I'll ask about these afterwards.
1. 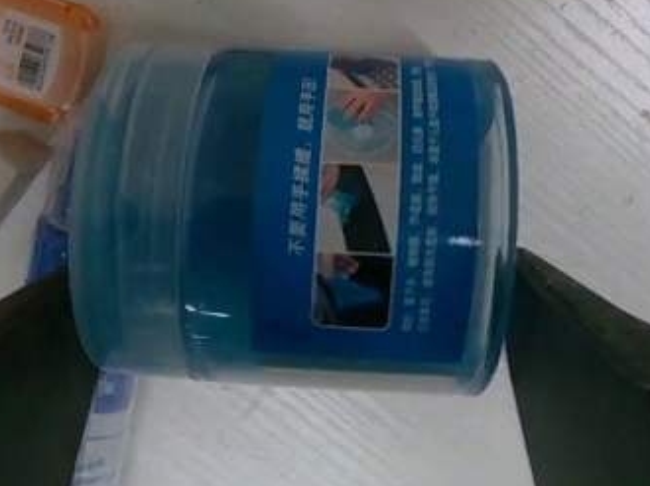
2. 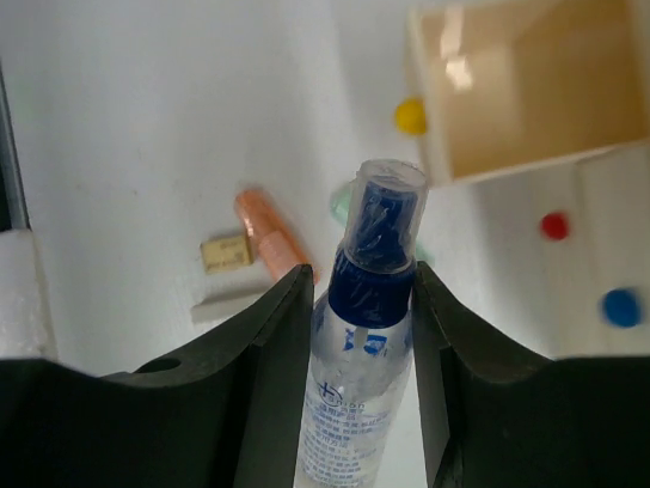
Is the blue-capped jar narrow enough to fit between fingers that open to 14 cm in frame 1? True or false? true
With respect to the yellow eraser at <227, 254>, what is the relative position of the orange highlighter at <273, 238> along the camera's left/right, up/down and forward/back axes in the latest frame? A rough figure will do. right by 3 cm / up by 1 cm / back by 0 cm
